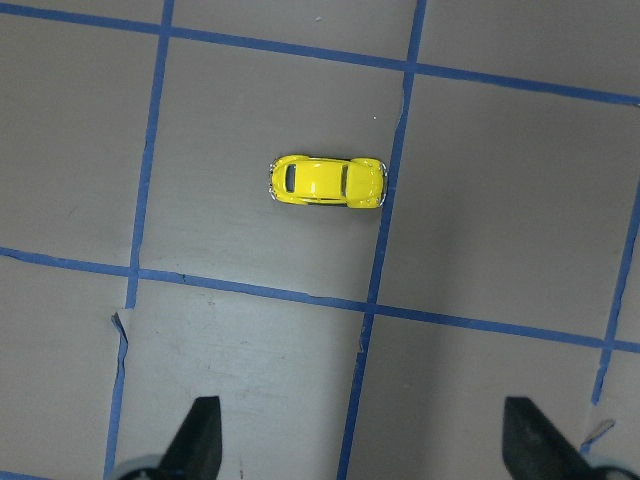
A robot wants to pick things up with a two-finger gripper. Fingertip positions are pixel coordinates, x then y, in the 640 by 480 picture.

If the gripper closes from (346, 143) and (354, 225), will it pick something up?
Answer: Yes

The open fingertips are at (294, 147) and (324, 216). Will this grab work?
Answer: Yes

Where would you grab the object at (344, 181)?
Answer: [[326, 216], [329, 149]]

